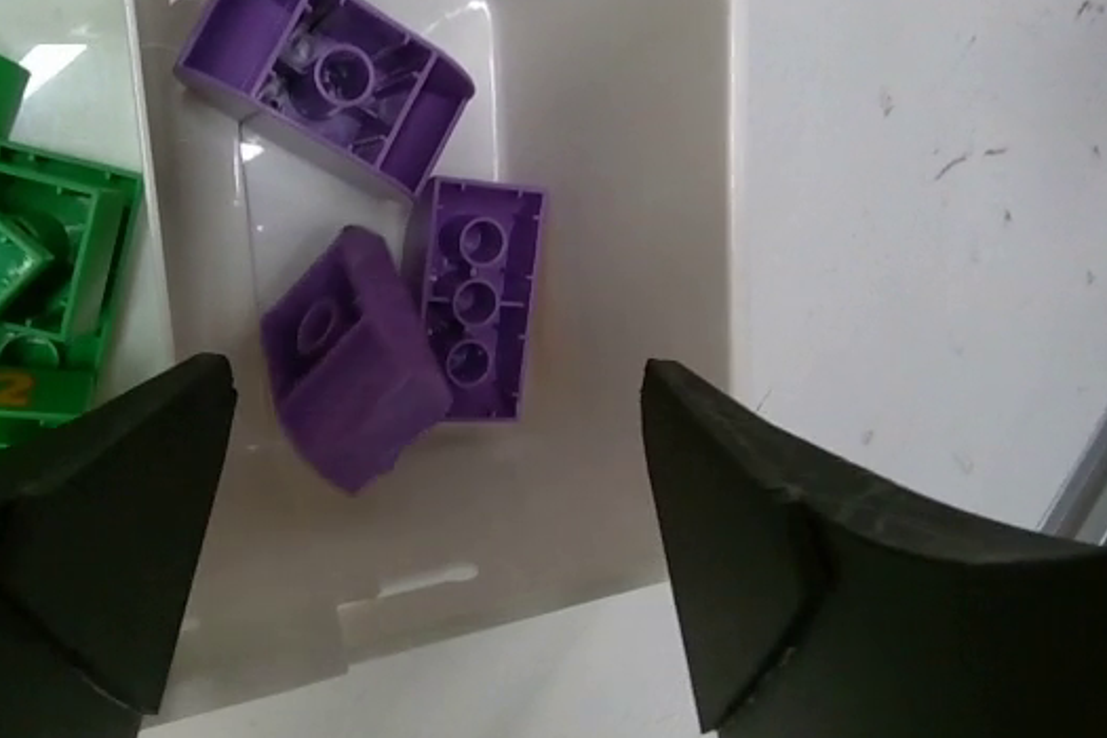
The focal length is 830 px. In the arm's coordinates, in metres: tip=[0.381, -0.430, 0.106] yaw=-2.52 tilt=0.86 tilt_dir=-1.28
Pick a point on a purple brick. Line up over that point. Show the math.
Purple brick: at (471, 245)
Going straight down, the gripper lands at: (407, 361)
Gap right in the image ≈ 0.032 m
Gap up in the image ≈ 0.021 m
Image right, in the arm's axes = (cos(yaw), sin(yaw)) = (cos(-2.52), sin(-2.52)) = (-0.813, -0.582)
Image up, in the arm's axes = (-sin(yaw), cos(yaw)) = (0.582, -0.813)
Move = gap right · image right + gap up · image up = 0.032 · (-0.813, -0.582) + 0.021 · (0.582, -0.813) = (-0.014, -0.036) m
Target = tip + move = (0.381, -0.430) + (-0.014, -0.036) = (0.367, -0.466) m
Length of the move = √((-0.014)² + (-0.036)²) = 0.039 m
Lined up before moving (within 0.02 m)? 0.039 ≥ 0.02, so no
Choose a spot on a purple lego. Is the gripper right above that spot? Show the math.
Purple lego: at (289, 53)
Going straight down, the gripper lands at: (407, 361)
Gap right in the image ≈ -0.018 m
Gap up in the image ≈ 0.064 m
Image right, in the arm's axes = (cos(yaw), sin(yaw)) = (cos(-2.52), sin(-2.52)) = (-0.813, -0.582)
Image up, in the arm's axes = (-sin(yaw), cos(yaw)) = (0.582, -0.813)
Move = gap right · image right + gap up · image up = -0.018 · (-0.813, -0.582) + 0.064 · (0.582, -0.813) = (0.052, -0.042) m
Target = tip + move = (0.381, -0.430) + (0.052, -0.042) = (0.433, -0.472) m
Length of the move = √(0.052² + (-0.042)²) = 0.067 m
Lined up (within 0.02 m)? 0.067 ≥ 0.02, so no
